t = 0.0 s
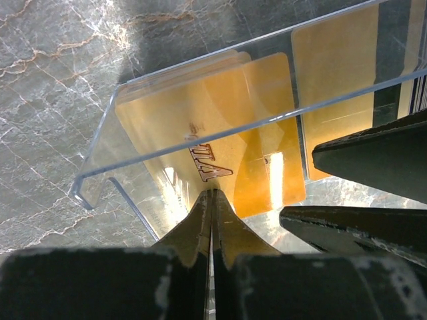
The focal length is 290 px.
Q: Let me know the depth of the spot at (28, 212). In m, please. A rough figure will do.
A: The photo places the spot at (28, 212) at a depth of 0.17 m.
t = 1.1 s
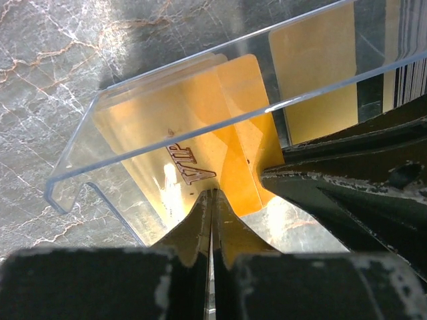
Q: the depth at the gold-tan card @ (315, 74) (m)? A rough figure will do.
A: The scene depth at the gold-tan card @ (315, 74) is 0.13 m.
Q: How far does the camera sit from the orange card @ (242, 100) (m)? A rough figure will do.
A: Along the camera's viewing axis, the orange card @ (242, 100) is 0.12 m out.
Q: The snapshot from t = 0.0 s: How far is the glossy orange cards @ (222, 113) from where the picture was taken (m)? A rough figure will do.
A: Measured from the camera, the glossy orange cards @ (222, 113) are 0.13 m away.
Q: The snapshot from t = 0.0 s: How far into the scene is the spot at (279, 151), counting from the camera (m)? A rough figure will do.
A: The distance from the camera to the spot at (279, 151) is 0.14 m.
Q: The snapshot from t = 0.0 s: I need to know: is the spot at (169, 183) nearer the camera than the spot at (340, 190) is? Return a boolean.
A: True
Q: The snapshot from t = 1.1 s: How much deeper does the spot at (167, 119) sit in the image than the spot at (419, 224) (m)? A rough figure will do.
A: The difference in camera distance, the spot at (167, 119) minus the spot at (419, 224), is 0.03 m.
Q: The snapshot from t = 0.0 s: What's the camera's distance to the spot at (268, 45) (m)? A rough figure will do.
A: The z-distance from the camera to the spot at (268, 45) is 0.12 m.
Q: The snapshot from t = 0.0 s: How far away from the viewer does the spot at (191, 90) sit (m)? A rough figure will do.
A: The distance from the camera to the spot at (191, 90) is 0.12 m.
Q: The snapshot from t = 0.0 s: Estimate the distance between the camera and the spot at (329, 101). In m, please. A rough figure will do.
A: From where the picture was taken, the spot at (329, 101) is about 0.14 m away.
